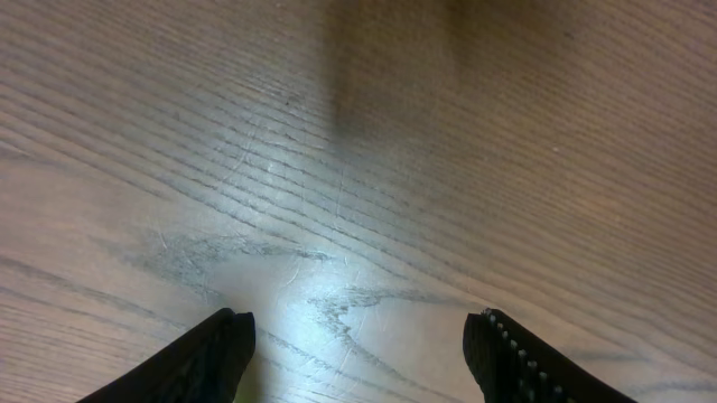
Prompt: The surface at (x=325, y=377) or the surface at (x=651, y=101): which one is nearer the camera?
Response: surface at (x=651, y=101)

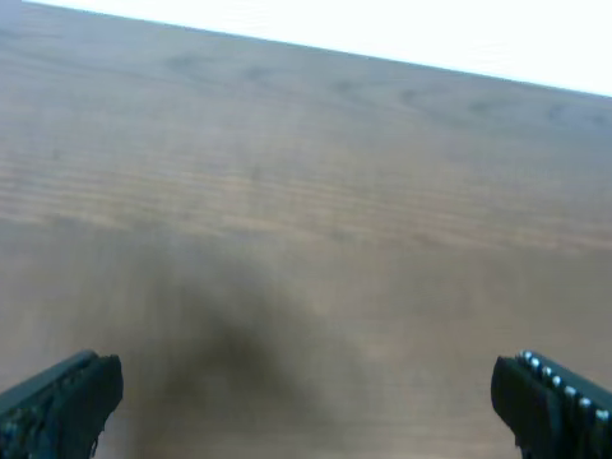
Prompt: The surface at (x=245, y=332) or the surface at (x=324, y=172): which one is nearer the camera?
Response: surface at (x=245, y=332)

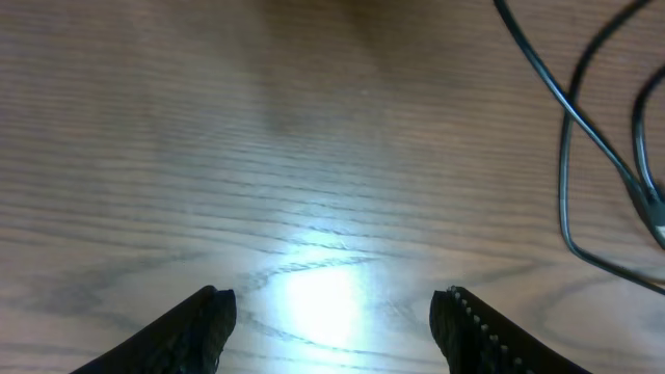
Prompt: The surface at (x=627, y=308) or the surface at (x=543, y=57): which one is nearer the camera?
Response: surface at (x=543, y=57)

